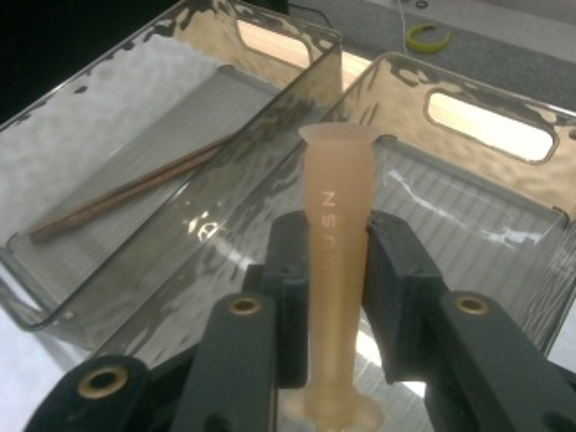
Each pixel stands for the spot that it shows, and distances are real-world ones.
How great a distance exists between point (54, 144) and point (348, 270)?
0.299 meters

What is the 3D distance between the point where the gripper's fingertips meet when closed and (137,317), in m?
0.118

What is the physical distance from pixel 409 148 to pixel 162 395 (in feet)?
0.923

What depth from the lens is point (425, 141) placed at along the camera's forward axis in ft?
0.966

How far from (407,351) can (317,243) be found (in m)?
0.029

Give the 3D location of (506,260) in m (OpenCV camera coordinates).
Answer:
(0.140, 0.028, 0.245)

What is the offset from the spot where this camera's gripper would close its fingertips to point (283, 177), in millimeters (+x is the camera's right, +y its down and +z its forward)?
(-15, -29, 118)

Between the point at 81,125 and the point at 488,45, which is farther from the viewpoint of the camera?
the point at 488,45

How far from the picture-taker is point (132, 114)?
0.345 m

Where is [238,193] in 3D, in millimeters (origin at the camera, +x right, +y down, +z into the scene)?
(-32, -15, 259)

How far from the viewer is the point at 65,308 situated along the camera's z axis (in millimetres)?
191

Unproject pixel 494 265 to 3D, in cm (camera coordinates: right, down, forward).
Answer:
(13.2, 3.2, 24.4)

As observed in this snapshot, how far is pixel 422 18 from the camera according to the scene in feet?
4.888

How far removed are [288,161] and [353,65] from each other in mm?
190

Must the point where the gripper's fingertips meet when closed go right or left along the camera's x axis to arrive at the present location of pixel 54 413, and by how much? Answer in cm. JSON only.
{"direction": "left", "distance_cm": 4.4}

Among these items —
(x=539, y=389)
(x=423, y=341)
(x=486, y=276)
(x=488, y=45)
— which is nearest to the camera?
(x=539, y=389)

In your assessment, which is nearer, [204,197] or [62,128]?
[204,197]

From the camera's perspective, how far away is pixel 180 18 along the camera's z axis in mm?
338

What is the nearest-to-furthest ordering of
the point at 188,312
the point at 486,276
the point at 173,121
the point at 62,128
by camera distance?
the point at 188,312 < the point at 486,276 < the point at 62,128 < the point at 173,121

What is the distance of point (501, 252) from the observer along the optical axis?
24.9 cm

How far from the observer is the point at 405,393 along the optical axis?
8.39 inches

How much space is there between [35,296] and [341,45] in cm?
27.1

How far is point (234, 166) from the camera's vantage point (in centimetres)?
24.4

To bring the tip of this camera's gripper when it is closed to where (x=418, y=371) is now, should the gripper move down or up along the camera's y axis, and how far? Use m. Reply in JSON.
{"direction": "down", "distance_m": 0.024}

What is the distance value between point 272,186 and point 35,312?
0.481 feet

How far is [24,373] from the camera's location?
0.841 feet

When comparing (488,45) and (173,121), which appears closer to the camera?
(173,121)
